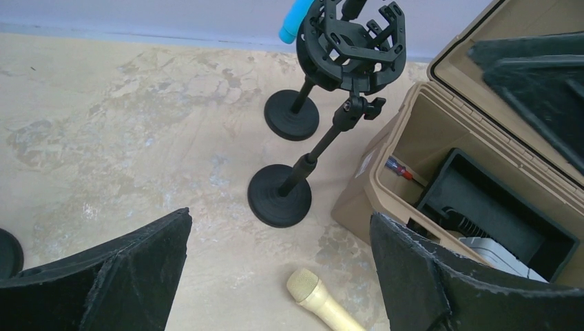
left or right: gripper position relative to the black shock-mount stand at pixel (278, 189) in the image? right
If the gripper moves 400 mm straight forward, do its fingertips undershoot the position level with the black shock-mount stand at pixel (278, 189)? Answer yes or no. No.
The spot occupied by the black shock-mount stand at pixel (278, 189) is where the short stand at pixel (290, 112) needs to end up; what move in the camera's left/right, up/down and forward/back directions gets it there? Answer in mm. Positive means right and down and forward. -19, 143, -80
